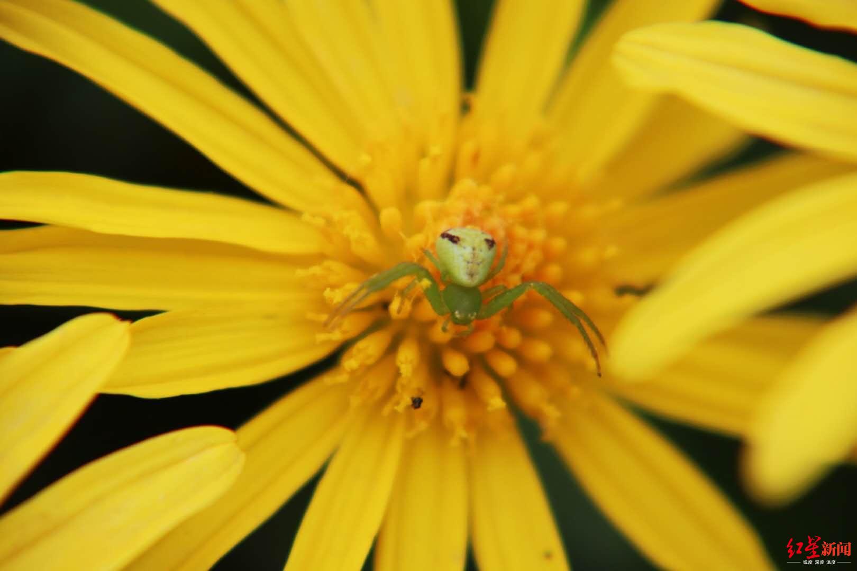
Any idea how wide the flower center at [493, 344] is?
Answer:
1.7 cm
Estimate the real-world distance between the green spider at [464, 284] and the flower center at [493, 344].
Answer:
0.5 cm
